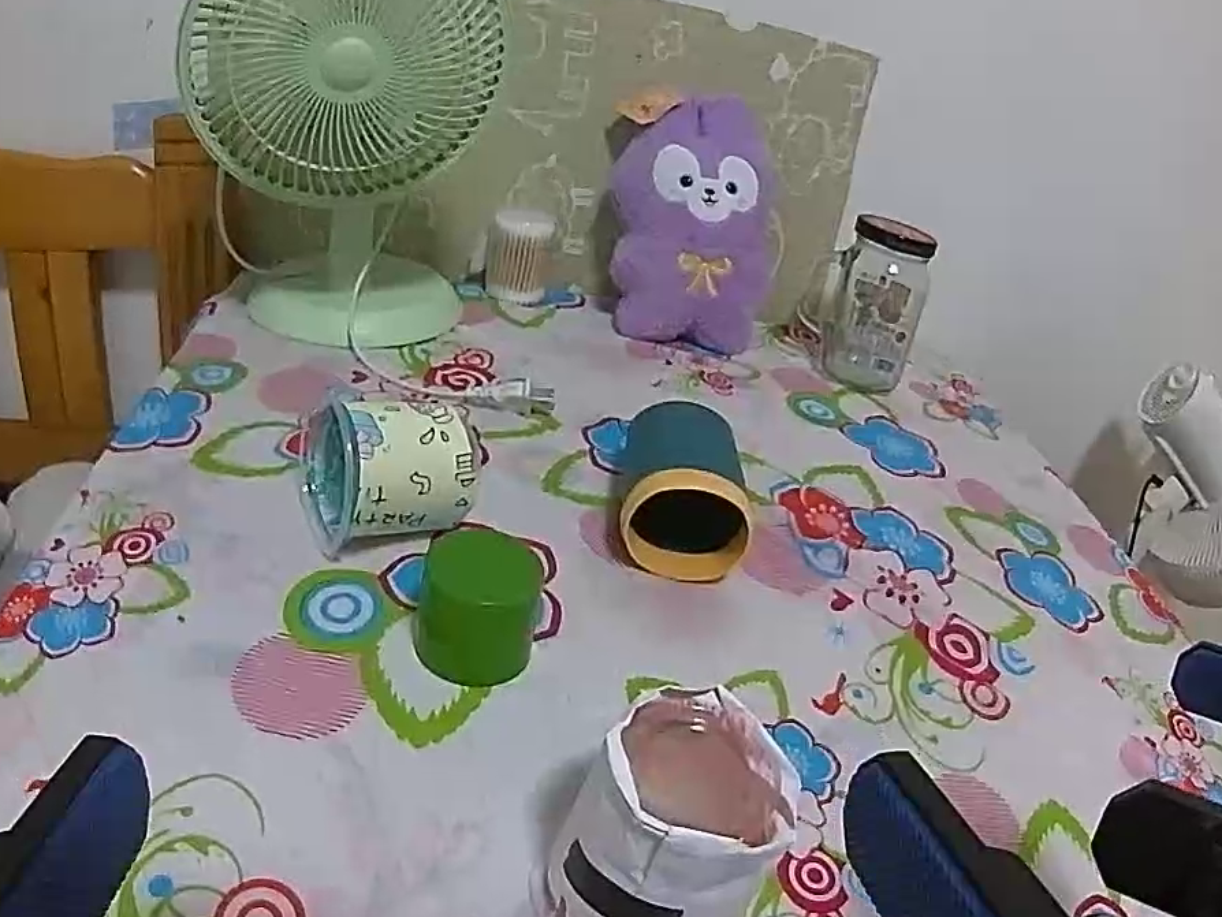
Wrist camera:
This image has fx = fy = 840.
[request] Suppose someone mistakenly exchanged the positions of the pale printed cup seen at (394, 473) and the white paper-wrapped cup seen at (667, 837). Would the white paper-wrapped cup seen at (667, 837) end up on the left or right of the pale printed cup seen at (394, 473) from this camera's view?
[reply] Left
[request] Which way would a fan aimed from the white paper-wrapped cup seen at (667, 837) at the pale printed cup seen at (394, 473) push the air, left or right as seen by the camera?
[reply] Left
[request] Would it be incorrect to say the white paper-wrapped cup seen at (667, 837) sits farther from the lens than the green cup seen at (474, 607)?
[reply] Yes
